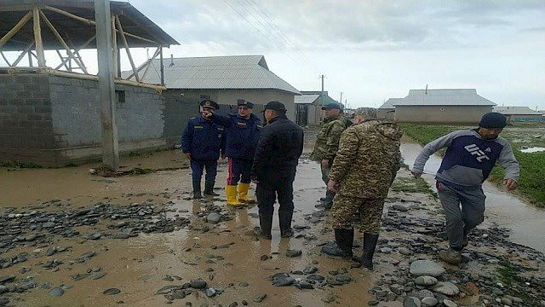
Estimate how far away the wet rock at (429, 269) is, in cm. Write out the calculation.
Edge pixels: (409, 267), (445, 269)
Real size: about 36.6 cm
Size in pixels = sqrt((445 - 409)^2 + (269 - 267)^2) = 36 px
Focal length: about 350 px
Depth = focal length * real size / size in pixels = 350 * 36.6 / 36 = 355.8 cm
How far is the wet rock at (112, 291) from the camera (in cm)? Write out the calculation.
Edge pixels: (102, 292), (120, 292)
Real size: about 15.6 cm
Size in pixels = 120 - 102 = 18 px
Depth = focal length * real size / size in pixels = 350 * 15.6 / 18 = 303.3 cm
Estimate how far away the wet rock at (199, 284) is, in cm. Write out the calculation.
Edge pixels: (189, 284), (207, 284)
Real size: about 16.4 cm
Size in pixels = 207 - 189 = 18 px
Depth = focal length * real size / size in pixels = 350 * 16.4 / 18 = 318.9 cm
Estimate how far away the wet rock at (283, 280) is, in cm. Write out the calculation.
Edge pixels: (272, 279), (295, 279)
Real size: about 21.7 cm
Size in pixels = 295 - 272 = 23 px
Depth = focal length * real size / size in pixels = 350 * 21.7 / 23 = 330.2 cm
